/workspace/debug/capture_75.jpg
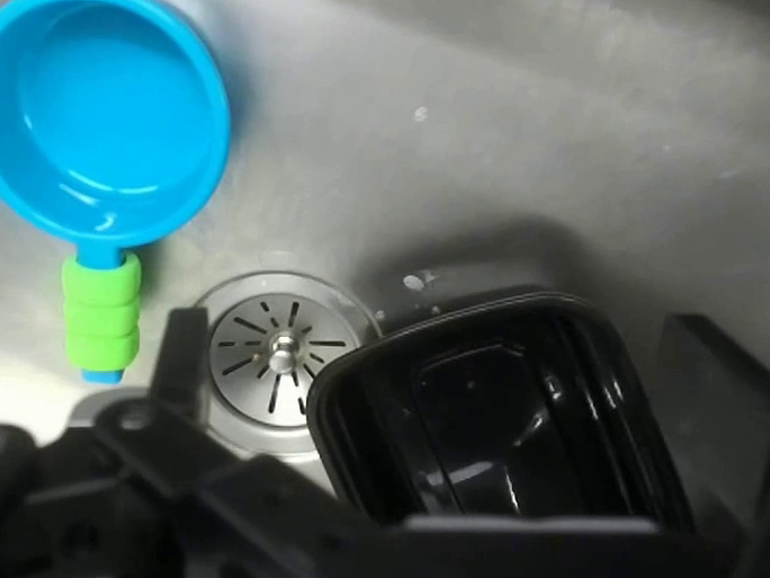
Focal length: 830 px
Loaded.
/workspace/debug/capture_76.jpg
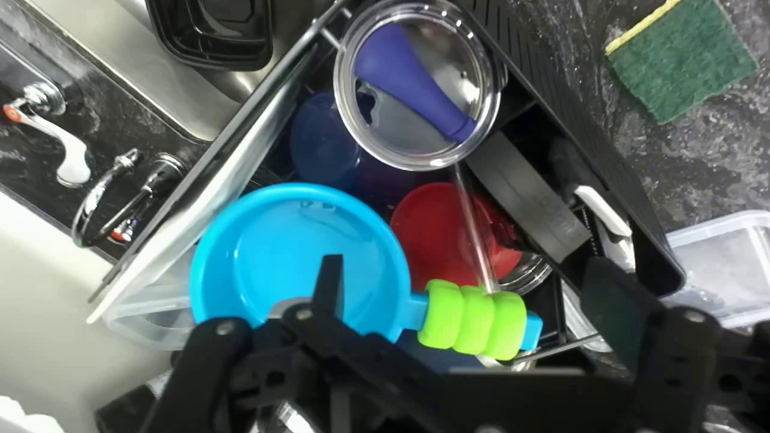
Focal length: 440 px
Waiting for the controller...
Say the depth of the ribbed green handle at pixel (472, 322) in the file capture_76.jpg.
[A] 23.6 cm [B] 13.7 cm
[A]

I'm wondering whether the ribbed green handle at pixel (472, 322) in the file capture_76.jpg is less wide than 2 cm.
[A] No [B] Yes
[A]

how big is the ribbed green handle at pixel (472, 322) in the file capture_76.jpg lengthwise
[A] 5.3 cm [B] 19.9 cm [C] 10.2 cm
[A]

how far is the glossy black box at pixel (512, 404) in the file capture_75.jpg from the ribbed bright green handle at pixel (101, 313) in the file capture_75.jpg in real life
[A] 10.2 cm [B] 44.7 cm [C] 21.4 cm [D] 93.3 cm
[C]

